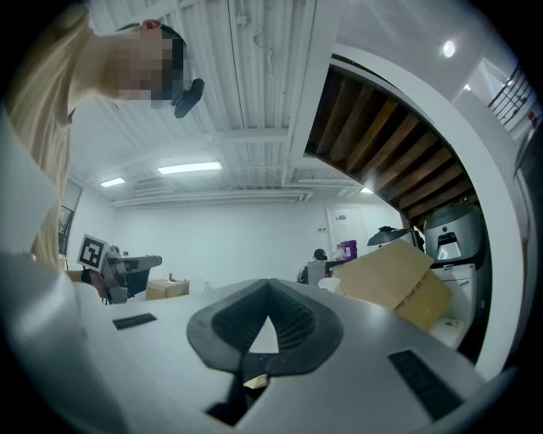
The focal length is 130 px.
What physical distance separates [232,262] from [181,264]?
1255mm

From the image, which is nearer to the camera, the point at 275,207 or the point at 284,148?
the point at 284,148

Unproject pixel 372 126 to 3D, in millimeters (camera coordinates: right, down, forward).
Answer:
(1206, -1061, 1095)

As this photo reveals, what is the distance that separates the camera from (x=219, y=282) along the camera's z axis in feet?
8.149

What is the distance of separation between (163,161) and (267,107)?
2232mm

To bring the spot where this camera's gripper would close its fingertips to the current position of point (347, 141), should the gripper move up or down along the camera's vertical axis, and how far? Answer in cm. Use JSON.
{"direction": "up", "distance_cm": 104.9}

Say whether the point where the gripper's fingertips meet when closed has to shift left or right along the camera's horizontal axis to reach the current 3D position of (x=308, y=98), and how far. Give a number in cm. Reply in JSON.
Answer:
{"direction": "right", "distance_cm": 40.6}

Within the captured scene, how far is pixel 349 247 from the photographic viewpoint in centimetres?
108.9

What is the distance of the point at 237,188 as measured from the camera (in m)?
3.215

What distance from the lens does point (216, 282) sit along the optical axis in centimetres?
247.9

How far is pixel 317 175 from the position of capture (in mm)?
2640

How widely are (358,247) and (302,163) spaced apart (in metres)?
2.488

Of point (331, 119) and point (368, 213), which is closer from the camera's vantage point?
point (331, 119)

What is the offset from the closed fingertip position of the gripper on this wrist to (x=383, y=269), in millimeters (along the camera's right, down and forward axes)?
(490, 176, 314)

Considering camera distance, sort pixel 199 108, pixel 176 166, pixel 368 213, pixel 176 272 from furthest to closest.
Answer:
pixel 368 213
pixel 176 272
pixel 176 166
pixel 199 108

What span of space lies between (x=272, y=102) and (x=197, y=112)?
1020mm

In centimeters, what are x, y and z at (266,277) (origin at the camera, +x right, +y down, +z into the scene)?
(-7.8, 131.6, 256.1)

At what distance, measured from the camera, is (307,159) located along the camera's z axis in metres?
1.955

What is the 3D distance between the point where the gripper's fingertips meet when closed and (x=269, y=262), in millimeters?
2736

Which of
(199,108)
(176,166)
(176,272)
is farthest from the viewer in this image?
(176,272)

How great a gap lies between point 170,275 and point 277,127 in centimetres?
343.8

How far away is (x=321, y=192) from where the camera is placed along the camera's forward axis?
3277 mm

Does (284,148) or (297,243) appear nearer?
(284,148)

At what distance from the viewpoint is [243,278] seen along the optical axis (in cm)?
254.0

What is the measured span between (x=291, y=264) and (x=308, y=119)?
2599 millimetres

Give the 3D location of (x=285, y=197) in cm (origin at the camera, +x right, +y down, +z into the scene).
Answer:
(36.3, -45.5, 305.9)

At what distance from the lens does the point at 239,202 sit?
3117 millimetres
